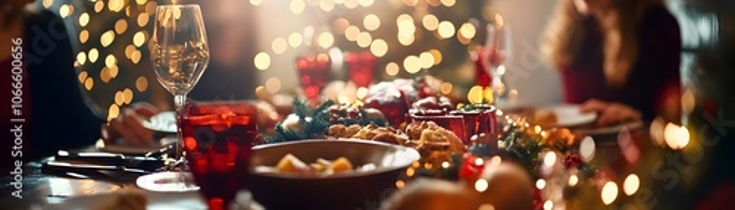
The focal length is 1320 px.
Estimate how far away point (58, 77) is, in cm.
278.0
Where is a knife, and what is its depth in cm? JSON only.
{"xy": [112, 159], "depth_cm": 199.5}
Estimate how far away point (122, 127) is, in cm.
222.1
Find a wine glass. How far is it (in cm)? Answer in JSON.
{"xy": [497, 55], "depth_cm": 266.9}
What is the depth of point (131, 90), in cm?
392.4
